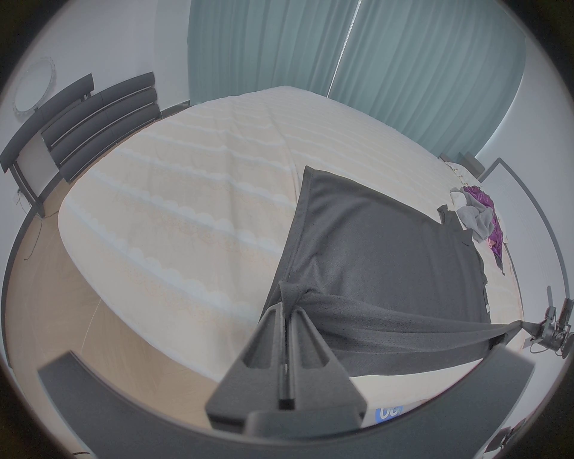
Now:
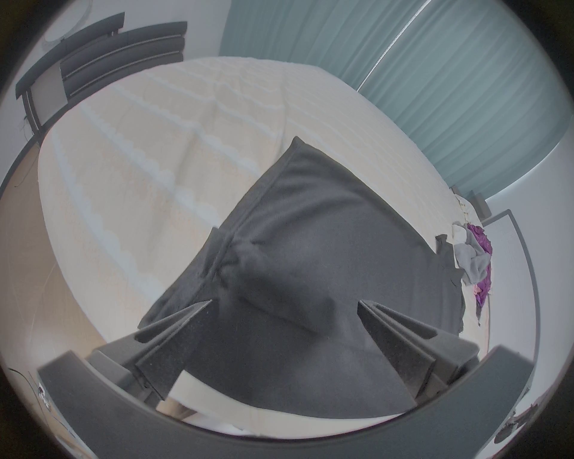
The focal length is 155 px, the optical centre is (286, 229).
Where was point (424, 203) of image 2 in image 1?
[420, 184]
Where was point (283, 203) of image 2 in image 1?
[318, 222]
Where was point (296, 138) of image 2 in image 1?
[307, 167]
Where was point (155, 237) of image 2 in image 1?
[236, 273]
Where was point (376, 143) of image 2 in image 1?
[363, 145]
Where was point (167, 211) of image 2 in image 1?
[238, 251]
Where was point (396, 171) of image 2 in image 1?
[388, 165]
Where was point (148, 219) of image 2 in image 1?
[224, 261]
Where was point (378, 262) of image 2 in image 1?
[397, 245]
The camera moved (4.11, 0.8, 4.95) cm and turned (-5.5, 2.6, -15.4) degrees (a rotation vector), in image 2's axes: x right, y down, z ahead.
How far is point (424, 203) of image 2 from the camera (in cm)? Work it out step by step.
Match in image 1: (420, 184)
Lens distortion: too large to triangulate
Depth by eye ≈ 35.8 cm
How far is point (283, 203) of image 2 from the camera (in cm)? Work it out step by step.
Match in image 1: (318, 222)
Lens distortion: small
Corrected for the turn = (318, 222) rotated by (5.5, -2.6, 15.4) degrees = (314, 215)
Parallax in x = 314 − 283 = 31 px
Pixels from centre = 314 − 286 = 28 px
Depth = (focal length × move right − pixels from centre × move ahead) ÷ parallax = (155 × 4.11 − 28 × 4.95) ÷ 31 = (637.05 − 138.6) ÷ 31 = 498.45 ÷ 31 = 16.1 cm
